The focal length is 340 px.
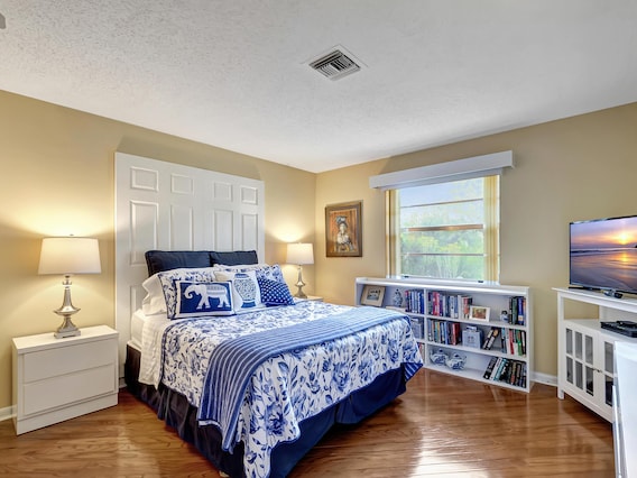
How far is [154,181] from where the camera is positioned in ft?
10.9

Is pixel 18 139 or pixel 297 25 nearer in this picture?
pixel 297 25

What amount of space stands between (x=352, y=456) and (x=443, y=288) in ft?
6.24

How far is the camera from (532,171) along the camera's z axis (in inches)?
120

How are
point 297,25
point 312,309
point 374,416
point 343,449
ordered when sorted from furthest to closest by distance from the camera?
point 312,309 → point 374,416 → point 343,449 → point 297,25

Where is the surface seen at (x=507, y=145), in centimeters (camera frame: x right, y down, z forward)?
(185, -91, 320)

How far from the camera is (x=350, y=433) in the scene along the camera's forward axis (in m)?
2.27

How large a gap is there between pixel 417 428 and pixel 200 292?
1.90 meters

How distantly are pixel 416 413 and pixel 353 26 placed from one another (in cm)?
262

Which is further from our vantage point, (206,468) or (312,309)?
(312,309)

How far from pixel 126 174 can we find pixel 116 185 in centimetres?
14

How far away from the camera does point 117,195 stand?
10.1 feet

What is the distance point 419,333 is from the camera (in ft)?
11.8

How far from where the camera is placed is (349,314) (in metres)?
2.69

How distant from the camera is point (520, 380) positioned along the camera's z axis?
2904 mm

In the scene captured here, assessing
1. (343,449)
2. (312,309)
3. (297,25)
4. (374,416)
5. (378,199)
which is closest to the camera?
(297,25)

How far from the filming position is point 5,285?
101 inches

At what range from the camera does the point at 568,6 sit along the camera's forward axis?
1.55 meters

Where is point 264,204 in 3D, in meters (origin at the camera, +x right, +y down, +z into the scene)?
(-0.68, -0.43, 4.26)

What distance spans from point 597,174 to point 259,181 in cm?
342

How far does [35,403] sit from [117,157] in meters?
1.98

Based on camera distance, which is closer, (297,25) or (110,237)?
(297,25)

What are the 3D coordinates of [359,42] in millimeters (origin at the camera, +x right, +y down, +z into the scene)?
(232, -1101, 1869)
